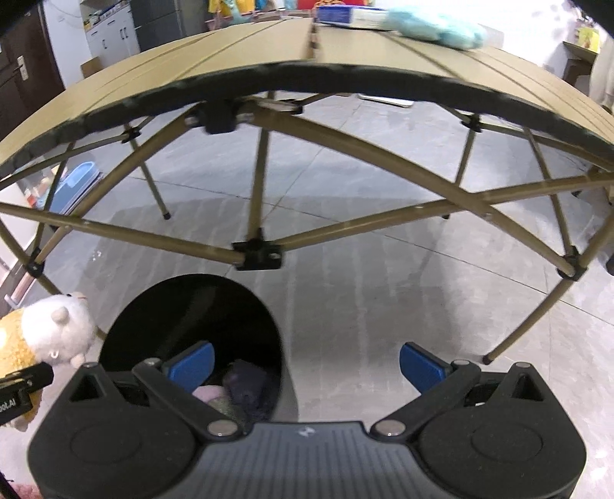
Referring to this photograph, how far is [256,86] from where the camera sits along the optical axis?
0.284 ft

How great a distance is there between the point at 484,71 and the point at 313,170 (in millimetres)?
807

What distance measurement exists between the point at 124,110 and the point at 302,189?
753mm

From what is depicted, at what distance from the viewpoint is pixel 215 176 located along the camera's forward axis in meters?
0.890

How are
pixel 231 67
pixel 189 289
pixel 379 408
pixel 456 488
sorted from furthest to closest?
pixel 379 408, pixel 189 289, pixel 231 67, pixel 456 488

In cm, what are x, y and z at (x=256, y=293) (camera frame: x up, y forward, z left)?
(-3.4, 61.5, 11.4)

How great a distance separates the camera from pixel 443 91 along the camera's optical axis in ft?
0.270

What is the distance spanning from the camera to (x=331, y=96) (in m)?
1.310

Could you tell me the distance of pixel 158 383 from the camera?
0.073m

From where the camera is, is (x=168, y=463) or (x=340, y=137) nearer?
(x=168, y=463)

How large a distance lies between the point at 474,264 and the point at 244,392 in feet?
1.987

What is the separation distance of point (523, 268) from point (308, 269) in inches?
23.30

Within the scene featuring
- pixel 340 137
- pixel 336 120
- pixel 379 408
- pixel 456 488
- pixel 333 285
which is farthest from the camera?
pixel 336 120

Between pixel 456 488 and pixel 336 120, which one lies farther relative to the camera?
pixel 336 120

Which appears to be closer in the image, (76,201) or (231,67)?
(231,67)

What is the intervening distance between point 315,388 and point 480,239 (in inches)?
23.07

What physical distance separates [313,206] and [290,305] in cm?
31.3

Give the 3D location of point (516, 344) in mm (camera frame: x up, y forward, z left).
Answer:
(-152, 505, -465)

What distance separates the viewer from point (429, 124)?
3.655 feet

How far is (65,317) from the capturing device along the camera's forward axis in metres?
0.137

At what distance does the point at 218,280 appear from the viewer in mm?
307

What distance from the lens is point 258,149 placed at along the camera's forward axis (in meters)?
0.308

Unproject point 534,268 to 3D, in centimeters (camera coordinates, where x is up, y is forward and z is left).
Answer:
(2.4, 62.1, -63.6)
